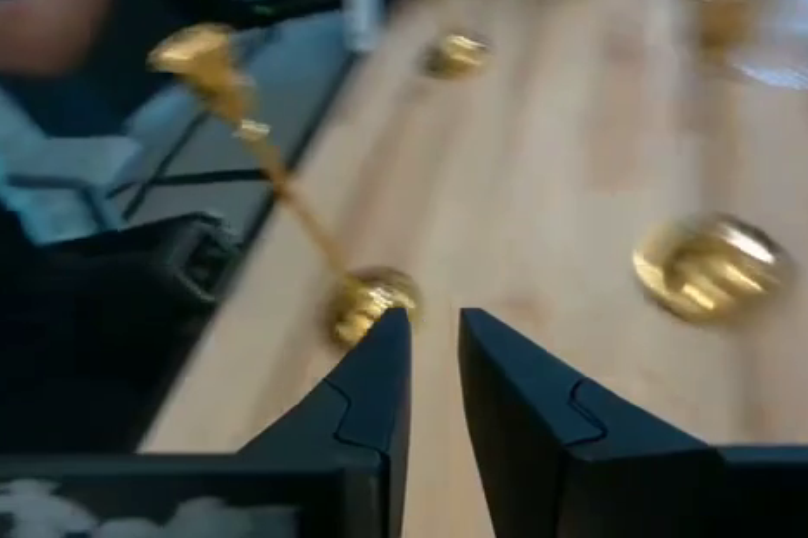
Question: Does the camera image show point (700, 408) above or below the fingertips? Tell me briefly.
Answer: In the camera image, point (700, 408) is below the fingertips.

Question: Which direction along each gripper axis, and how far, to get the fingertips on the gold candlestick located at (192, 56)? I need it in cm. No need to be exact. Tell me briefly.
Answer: Move 9 cm left, 5 cm up and 13 cm forward.

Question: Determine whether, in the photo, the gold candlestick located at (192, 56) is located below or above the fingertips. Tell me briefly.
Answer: The gold candlestick located at (192, 56) appears above the fingertips in the photo.

